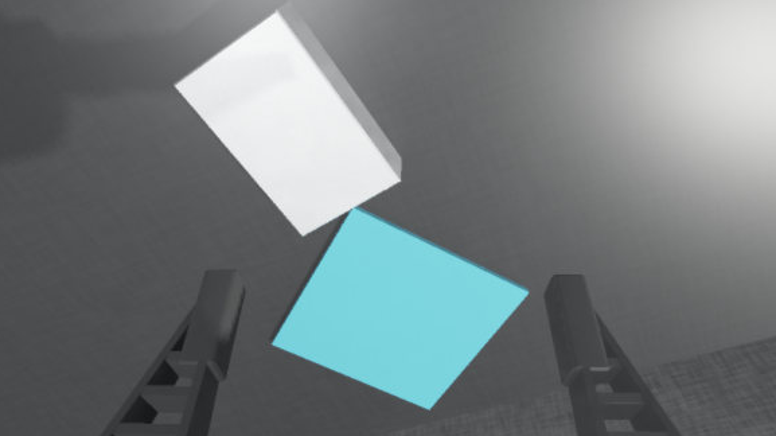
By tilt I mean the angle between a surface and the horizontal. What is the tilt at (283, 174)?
0°

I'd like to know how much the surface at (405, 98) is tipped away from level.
0°

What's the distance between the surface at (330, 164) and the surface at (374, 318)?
10.8 centimetres

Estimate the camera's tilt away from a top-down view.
32°

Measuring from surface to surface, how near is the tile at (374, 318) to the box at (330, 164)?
0.9 centimetres

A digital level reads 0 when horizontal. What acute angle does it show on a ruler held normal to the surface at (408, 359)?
90°

